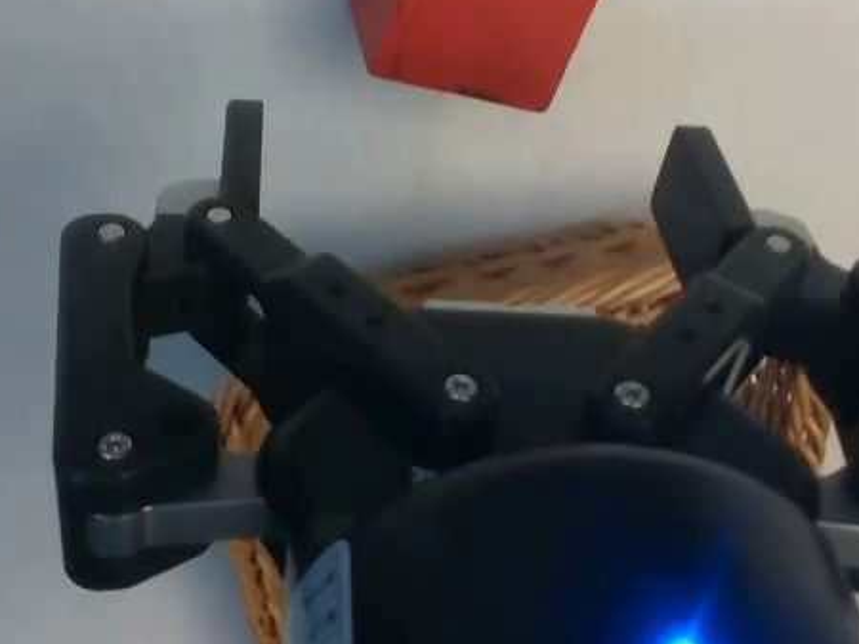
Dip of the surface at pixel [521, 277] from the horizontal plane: 68°
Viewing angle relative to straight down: 40°
